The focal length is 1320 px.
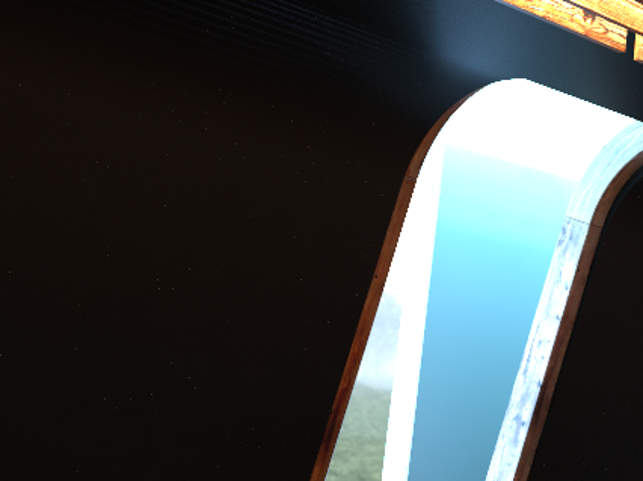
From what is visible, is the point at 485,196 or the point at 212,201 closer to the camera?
the point at 212,201

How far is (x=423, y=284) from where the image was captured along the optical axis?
304 inches

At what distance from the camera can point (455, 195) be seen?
7.82 metres

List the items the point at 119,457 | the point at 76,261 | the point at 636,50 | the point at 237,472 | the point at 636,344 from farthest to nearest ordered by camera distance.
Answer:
the point at 636,344 > the point at 237,472 > the point at 119,457 > the point at 76,261 > the point at 636,50

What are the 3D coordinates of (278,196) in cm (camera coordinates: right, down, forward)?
(-17, -18, 548)

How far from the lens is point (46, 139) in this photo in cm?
479

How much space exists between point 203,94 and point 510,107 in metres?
3.46

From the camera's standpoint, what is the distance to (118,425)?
533cm

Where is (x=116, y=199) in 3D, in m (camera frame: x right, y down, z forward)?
(-0.75, -0.16, 5.04)

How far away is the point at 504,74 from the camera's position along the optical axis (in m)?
5.39

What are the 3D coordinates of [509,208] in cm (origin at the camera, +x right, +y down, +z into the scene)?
(115, -19, 814)

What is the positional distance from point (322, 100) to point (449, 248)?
2579 millimetres

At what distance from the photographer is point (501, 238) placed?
8.09 m

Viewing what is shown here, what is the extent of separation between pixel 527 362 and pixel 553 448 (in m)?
0.47

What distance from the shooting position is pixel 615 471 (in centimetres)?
740

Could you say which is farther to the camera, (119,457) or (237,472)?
(237,472)

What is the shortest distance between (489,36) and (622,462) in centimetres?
341

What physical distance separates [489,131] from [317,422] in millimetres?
2719

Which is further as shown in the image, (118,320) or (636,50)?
(118,320)

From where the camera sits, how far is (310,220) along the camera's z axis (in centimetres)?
561

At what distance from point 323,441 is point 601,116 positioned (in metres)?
3.43

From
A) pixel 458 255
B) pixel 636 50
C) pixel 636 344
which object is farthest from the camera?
pixel 458 255

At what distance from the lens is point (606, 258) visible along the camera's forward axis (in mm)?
6876
